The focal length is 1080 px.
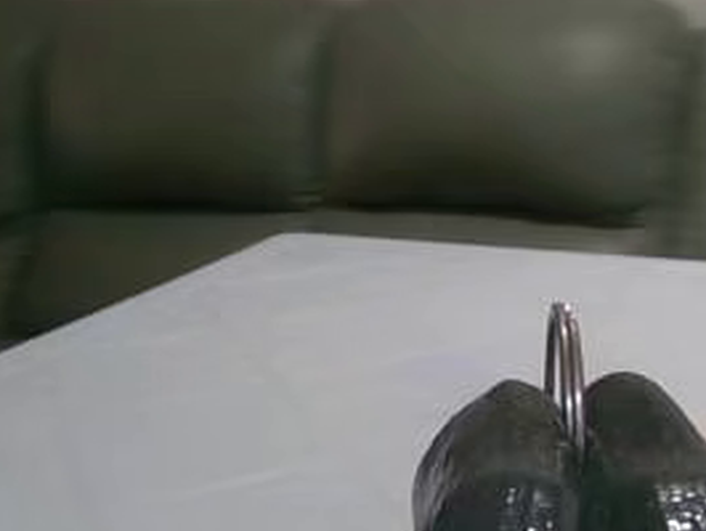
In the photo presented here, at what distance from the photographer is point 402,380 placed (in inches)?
21.73

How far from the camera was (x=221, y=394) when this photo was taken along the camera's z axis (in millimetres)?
538

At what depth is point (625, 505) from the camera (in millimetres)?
70

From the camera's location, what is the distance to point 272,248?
90.4 centimetres

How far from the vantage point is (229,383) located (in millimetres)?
551

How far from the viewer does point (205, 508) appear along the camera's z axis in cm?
41.1

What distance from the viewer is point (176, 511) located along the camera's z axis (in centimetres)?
40.9

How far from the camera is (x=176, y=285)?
818mm

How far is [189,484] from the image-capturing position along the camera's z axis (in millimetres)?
433
